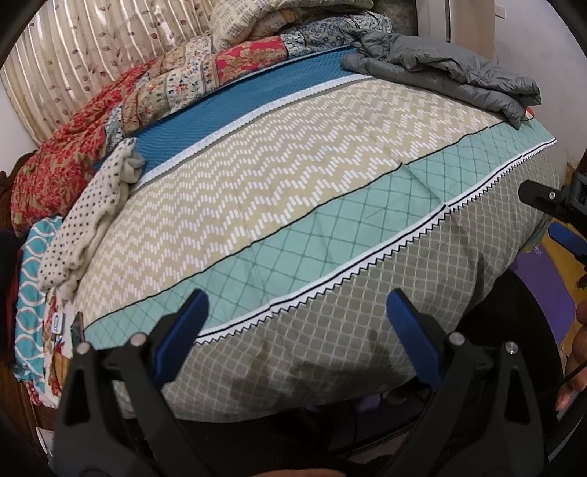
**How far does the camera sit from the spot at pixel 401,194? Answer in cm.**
roughly 24.7 centimeters

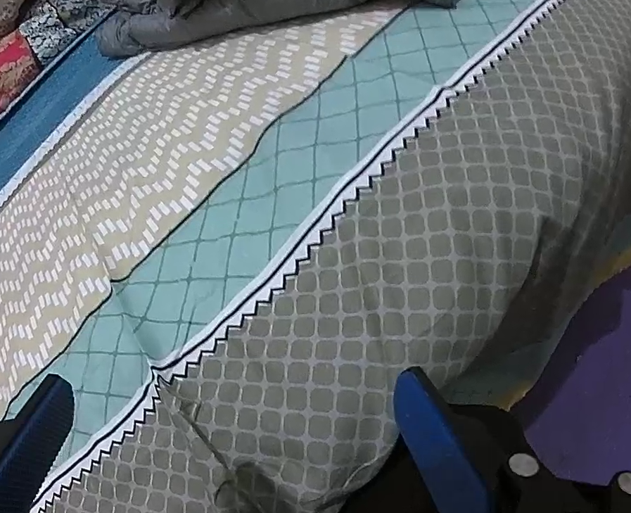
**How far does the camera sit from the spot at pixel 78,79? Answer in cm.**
roughly 52.6 centimeters

